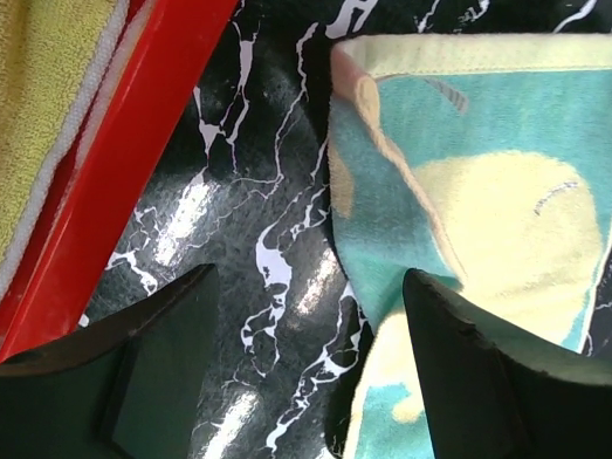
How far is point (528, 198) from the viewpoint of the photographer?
24.2cm

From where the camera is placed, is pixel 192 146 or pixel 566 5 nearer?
pixel 192 146

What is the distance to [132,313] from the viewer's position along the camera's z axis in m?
0.10

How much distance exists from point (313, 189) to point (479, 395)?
0.13 metres

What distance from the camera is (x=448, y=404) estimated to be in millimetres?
103

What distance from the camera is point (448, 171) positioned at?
21.8cm

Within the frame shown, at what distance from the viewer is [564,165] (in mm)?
238

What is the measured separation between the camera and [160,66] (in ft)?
0.31

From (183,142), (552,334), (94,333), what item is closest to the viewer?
(94,333)

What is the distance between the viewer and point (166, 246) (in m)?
0.20

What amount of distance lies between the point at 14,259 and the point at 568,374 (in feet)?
0.51

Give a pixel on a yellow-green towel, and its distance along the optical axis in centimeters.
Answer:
[22, 125], 14.8 centimeters

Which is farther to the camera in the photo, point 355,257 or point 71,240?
point 355,257

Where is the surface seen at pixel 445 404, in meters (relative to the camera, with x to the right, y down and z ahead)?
(0.032, 0.041, 0.105)

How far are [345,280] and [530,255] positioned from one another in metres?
0.12

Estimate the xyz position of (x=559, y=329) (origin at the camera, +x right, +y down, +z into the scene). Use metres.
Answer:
(0.171, 0.068, 0.303)

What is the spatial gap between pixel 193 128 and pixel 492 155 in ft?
0.46

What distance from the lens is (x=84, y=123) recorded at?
0.15m
